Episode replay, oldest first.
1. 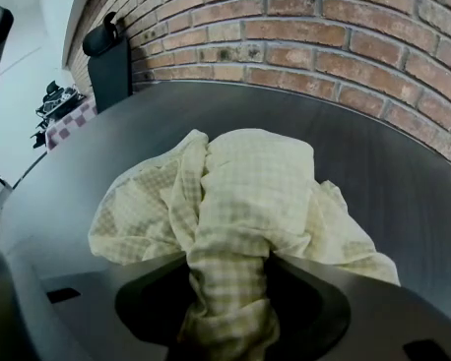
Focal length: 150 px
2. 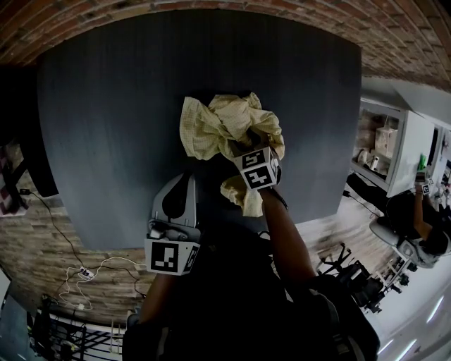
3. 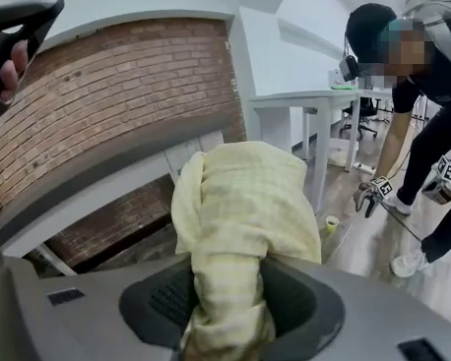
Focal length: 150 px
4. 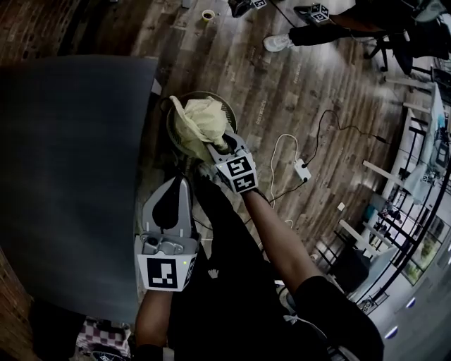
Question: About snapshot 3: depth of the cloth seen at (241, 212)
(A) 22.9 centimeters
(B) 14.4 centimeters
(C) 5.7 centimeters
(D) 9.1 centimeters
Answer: (D) 9.1 centimeters

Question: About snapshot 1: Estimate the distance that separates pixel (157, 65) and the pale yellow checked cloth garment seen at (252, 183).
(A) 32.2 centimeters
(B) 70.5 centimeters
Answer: (B) 70.5 centimeters

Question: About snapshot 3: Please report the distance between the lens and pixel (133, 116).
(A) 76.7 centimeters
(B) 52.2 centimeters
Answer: (A) 76.7 centimeters

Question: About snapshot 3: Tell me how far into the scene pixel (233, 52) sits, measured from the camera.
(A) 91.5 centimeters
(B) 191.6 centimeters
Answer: (A) 91.5 centimeters

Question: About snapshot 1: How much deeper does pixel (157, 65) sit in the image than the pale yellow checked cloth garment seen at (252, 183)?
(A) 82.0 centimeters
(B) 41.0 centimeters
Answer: (B) 41.0 centimeters

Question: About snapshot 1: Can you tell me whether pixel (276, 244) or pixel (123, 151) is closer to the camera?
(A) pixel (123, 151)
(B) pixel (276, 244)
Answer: (B) pixel (276, 244)

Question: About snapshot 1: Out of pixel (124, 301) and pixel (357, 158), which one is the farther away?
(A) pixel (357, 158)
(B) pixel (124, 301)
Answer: (A) pixel (357, 158)

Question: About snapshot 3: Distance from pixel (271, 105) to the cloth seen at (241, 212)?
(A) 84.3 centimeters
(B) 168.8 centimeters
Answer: (A) 84.3 centimeters

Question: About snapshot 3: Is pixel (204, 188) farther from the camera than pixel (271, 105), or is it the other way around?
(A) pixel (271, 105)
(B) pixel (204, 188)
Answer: (A) pixel (271, 105)

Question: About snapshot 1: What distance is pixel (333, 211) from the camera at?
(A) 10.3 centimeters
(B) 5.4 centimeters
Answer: (A) 10.3 centimeters

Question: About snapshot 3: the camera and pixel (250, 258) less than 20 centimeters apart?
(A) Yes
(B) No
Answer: (A) Yes

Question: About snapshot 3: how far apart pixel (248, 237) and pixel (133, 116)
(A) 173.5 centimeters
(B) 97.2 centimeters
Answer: (B) 97.2 centimeters

